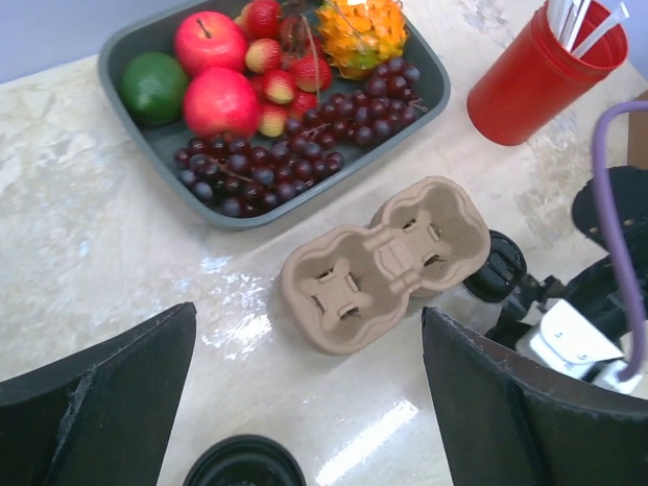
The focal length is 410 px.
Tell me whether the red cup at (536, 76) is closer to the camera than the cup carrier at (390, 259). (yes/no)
no
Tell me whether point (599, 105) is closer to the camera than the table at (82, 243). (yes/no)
no
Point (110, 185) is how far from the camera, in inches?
16.7
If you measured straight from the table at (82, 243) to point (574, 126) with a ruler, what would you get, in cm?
66.6
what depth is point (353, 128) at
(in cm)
46.8
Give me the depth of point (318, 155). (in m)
0.443
